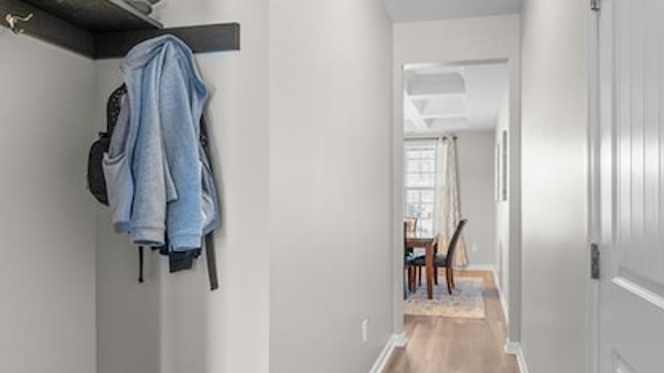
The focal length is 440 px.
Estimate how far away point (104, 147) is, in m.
1.388
